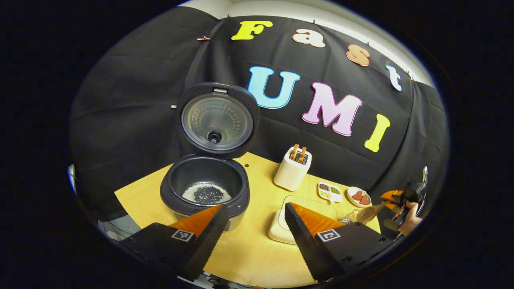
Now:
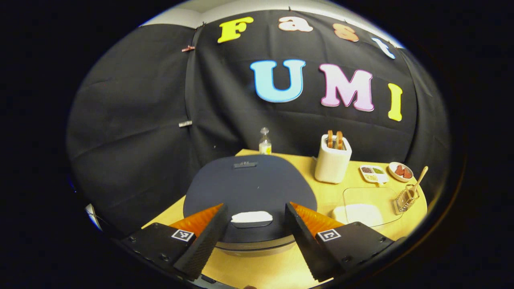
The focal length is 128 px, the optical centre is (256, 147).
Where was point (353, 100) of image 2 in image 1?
[333, 122]
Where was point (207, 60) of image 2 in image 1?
[216, 53]
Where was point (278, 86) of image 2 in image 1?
[268, 93]
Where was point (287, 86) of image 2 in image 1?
[276, 95]
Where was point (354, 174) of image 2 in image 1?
[311, 187]
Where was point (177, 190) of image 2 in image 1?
[152, 165]
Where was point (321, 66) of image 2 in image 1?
[314, 84]
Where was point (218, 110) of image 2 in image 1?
hidden
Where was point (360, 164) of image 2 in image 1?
[319, 180]
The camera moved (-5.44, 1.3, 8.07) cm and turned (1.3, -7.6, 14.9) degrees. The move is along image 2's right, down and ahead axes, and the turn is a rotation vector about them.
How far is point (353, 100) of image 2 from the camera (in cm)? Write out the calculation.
Match in image 1: (333, 122)
Lens distortion: too large to triangulate
Estimated depth ≈ 53.3 cm
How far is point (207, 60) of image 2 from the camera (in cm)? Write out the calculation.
Match in image 1: (216, 53)
Lens distortion: too large to triangulate
Estimated depth ≈ 65.7 cm
